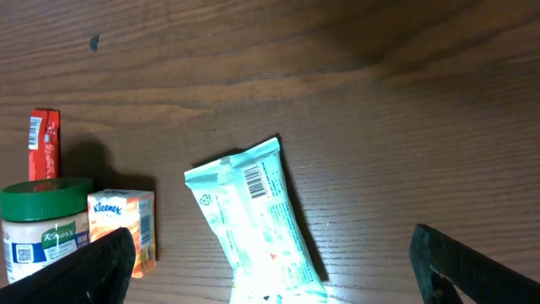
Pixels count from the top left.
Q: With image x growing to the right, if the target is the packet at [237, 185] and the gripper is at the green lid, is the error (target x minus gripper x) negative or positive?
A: positive
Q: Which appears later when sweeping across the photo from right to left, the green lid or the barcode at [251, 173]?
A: the green lid
